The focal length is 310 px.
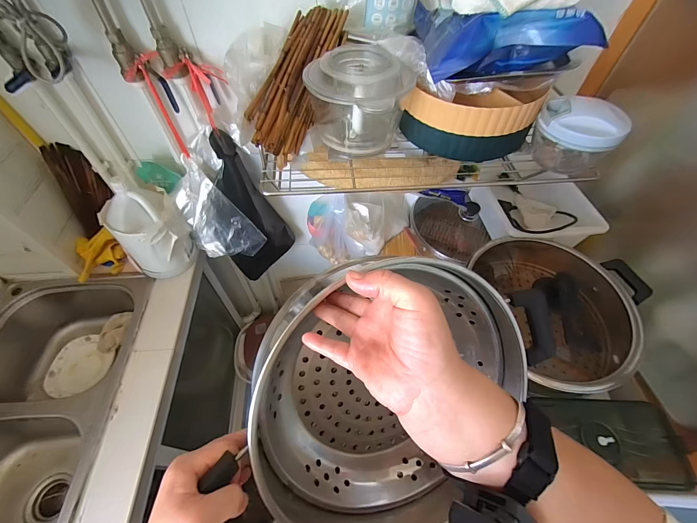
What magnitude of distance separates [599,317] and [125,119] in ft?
3.892

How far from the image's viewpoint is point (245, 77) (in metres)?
0.455

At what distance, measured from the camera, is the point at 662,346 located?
0.624 m

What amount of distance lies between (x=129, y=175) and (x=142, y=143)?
0.100 metres

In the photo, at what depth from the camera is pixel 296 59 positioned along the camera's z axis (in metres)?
0.500

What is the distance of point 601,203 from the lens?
770 millimetres

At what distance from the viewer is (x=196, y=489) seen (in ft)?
0.877

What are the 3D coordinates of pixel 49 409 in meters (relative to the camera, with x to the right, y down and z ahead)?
(-0.667, 0.329, 0.687)

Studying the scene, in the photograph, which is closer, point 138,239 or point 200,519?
point 200,519

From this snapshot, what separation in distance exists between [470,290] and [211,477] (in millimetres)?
336

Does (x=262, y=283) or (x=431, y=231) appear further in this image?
(x=262, y=283)

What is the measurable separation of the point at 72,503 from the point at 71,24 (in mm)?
938

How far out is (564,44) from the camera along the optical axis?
0.389 metres

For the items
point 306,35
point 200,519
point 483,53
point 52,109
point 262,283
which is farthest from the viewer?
point 262,283

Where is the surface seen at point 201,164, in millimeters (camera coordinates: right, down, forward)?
(-365, -240, 765)

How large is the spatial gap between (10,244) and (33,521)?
27.29 inches

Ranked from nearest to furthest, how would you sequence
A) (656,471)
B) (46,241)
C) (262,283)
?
(656,471) → (46,241) → (262,283)

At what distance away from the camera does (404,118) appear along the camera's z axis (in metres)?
0.540

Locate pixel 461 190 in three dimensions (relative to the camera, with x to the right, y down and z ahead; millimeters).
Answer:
(246, -155, 671)

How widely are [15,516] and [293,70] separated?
4.104 ft

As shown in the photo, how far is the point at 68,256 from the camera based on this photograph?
89.2 centimetres

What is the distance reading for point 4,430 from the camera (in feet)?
2.555

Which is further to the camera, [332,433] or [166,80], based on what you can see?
[166,80]
